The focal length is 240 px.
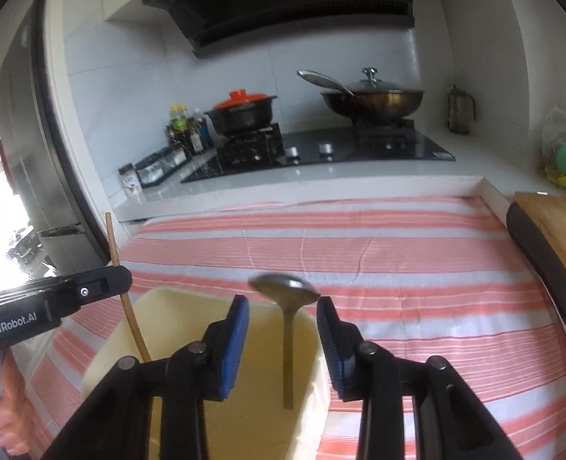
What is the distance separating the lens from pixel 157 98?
0.814 metres

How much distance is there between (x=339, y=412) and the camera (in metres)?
0.170

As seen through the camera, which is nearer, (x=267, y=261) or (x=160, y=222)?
(x=267, y=261)

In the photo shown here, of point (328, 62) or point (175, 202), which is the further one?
point (328, 62)

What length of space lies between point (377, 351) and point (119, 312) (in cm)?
41.7

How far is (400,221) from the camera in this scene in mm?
393

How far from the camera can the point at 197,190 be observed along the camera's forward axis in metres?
0.573

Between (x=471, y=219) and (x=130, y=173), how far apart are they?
2.960 ft

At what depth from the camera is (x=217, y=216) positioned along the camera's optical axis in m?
0.535

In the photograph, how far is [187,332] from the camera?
178mm

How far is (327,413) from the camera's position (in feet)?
0.559

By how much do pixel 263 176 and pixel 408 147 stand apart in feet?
1.295

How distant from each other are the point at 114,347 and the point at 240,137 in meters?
0.703

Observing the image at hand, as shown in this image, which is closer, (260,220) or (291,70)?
(260,220)

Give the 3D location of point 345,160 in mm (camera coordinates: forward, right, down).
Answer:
(536, 147, -164)

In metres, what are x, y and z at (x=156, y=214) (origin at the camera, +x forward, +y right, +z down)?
(0.609, -0.354, -0.045)

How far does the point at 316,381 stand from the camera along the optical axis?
4.02 inches

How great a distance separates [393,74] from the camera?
73.9 cm

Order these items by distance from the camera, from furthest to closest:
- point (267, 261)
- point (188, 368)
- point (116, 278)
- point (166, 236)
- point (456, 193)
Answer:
point (166, 236) → point (456, 193) → point (267, 261) → point (116, 278) → point (188, 368)

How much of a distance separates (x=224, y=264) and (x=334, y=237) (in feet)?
0.620

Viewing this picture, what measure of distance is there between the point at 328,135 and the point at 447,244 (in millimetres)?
580

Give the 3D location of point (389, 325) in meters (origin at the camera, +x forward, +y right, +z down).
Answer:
(0.237, 0.121, 0.107)

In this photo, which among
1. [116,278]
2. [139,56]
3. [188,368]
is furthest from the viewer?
[139,56]
